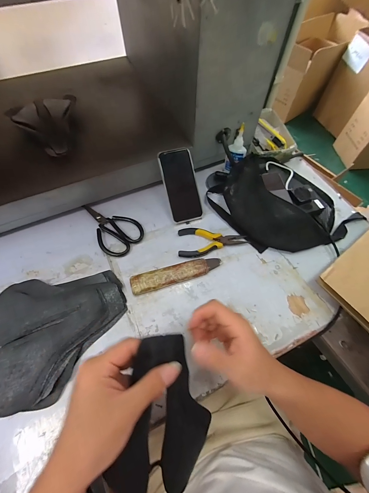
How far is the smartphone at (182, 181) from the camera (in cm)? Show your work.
Opposite edges: (172, 150), (189, 222)
Actual span across the view ≈ 17.1 cm
Span in pixels = √((189 − 172)² + (222 − 150)²) = 74 px
Focal length ≈ 220 px
Distance from the camera = focal length × actual span / span in pixels = 220 × 17.1 / 74 = 50.8 cm
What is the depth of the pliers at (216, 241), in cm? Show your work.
Opposite edges: (178, 235), (242, 236)
Actual span across the view ≈ 14.3 cm
Span in pixels = √((242 − 178)² + (236 − 235)²) = 64 px
Distance from the camera = focal length × actual span / span in pixels = 220 × 14.3 / 64 = 49.2 cm
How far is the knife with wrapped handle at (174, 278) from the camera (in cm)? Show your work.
Opposite edges: (130, 287), (220, 262)
Actual span across the view ≈ 19.2 cm
Span in pixels = √((220 − 130)² + (287 − 262)²) = 93 px
Distance from the camera = focal length × actual span / span in pixels = 220 × 19.2 / 93 = 45.4 cm
